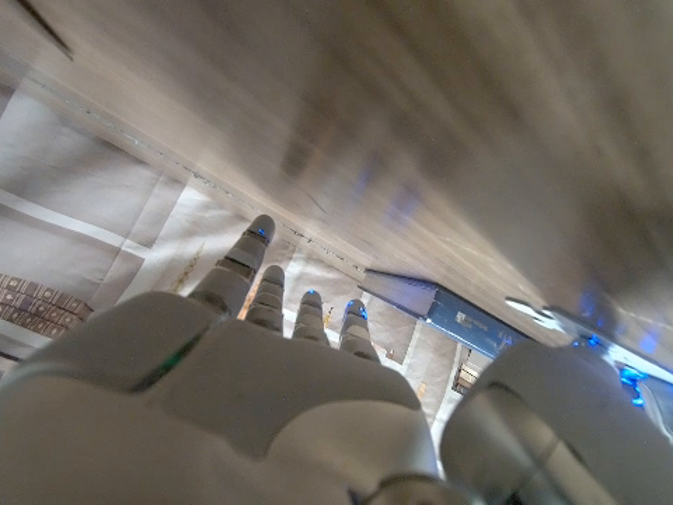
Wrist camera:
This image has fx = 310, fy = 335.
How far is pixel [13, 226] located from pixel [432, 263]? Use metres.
It's about 0.599 m.
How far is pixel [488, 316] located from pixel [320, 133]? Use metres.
It's about 0.174 m.
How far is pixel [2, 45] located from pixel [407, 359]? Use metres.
It's about 0.742 m.
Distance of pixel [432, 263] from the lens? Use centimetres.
About 15.1 cm from the camera.
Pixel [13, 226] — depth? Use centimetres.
I'd say 47.8 cm.
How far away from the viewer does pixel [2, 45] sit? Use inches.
Roughly 7.6 in.
